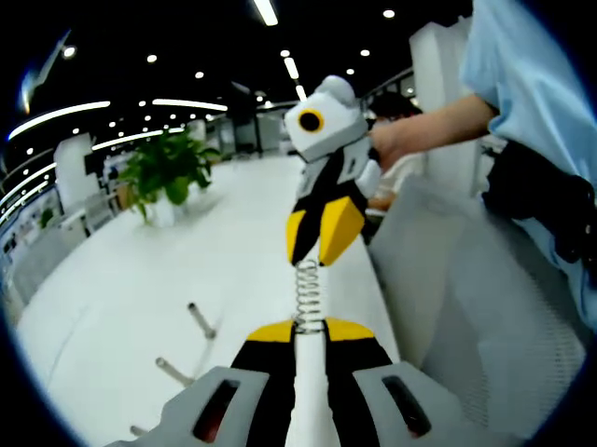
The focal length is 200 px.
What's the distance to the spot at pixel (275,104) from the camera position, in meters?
About 4.912 meters

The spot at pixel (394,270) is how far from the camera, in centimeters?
About 26.6 centimeters

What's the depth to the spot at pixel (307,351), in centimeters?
About 18.7 centimeters

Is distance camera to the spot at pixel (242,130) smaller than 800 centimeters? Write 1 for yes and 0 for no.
1

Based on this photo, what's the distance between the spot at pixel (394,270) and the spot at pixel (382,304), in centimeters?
About 5.8 centimeters

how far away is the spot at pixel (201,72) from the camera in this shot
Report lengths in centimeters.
About 280.0 centimeters

